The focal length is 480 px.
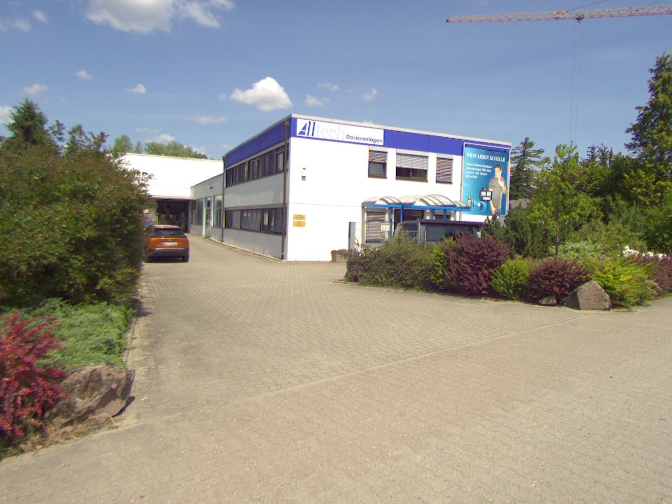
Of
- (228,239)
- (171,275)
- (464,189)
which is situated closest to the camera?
(171,275)

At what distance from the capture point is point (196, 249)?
91.6 ft

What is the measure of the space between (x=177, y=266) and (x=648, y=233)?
17214 mm

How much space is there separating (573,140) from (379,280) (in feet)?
20.9

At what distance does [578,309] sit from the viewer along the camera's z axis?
29.8ft

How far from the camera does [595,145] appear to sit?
24.1 meters

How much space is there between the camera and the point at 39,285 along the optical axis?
5882mm

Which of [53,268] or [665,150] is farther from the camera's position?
[665,150]

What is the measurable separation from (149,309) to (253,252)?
17.7 meters

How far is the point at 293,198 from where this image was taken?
2162 cm

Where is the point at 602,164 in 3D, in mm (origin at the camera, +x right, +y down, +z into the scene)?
(12805, -4050, 22946)

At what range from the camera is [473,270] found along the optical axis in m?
10.8

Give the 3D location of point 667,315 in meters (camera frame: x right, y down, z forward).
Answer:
(5.72, 1.05, 8.32)

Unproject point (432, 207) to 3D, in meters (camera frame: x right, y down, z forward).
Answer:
(4.71, -2.12, 23.28)

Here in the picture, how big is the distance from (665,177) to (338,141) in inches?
553

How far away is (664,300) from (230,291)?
371 inches

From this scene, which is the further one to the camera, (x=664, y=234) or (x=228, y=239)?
(x=228, y=239)

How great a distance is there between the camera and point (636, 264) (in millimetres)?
9593

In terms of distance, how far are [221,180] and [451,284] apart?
1110 inches

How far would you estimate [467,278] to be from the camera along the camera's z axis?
1086 centimetres

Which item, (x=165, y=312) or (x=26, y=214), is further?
(x=165, y=312)

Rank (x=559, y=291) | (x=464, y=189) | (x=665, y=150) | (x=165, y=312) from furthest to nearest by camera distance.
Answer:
(x=464, y=189) → (x=665, y=150) → (x=559, y=291) → (x=165, y=312)

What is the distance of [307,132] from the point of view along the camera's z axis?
71.2ft
